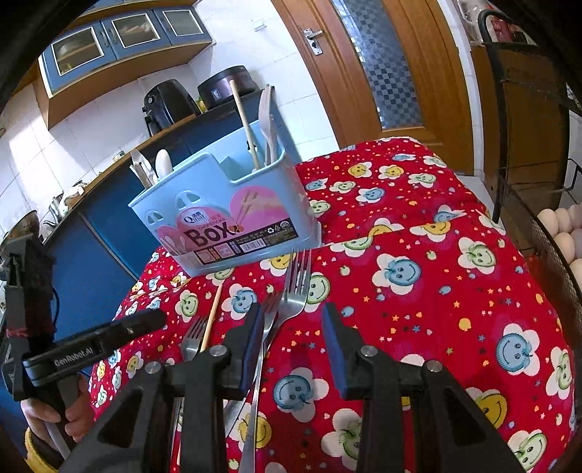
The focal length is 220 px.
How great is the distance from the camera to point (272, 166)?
0.572 feet

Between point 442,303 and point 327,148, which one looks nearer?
point 442,303

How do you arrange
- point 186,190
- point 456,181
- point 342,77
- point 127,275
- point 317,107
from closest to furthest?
point 186,190 → point 456,181 → point 127,275 → point 342,77 → point 317,107

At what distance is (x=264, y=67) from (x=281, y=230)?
4.548 feet

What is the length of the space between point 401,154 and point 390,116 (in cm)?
100.9

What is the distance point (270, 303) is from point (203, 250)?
0.335 ft

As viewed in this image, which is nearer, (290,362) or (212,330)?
(290,362)

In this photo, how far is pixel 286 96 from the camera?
1.15m

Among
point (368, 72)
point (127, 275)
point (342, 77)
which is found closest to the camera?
point (127, 275)

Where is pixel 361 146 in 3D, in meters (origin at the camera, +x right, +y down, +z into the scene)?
(0.125, -0.191, 0.354)

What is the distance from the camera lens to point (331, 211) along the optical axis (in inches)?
10.86

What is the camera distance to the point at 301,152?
56.18 inches

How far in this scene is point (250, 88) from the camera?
1.00 m

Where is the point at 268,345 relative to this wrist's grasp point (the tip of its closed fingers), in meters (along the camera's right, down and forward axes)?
(-0.020, 0.038, 0.038)

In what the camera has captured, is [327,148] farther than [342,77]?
Yes

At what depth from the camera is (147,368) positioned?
0.06m

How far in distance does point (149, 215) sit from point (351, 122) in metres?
1.26

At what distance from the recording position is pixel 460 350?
9.6cm

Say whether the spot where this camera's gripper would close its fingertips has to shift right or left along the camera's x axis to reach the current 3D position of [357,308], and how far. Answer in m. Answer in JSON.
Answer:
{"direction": "right", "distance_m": 0.047}

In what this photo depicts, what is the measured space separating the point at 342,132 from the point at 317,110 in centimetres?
20.8

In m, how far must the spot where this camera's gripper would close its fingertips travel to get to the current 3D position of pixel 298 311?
0.05

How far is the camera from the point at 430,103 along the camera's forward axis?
82.9 cm

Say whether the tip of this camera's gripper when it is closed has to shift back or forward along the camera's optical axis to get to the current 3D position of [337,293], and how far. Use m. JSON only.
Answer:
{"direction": "forward", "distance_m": 0.043}

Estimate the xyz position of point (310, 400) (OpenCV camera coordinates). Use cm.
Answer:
(1.2, 9.4, 12.0)

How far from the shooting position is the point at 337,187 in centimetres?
31.0

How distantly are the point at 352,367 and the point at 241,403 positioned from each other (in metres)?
0.11

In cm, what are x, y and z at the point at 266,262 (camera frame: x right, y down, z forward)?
(-2.6, 1.0, 22.6)
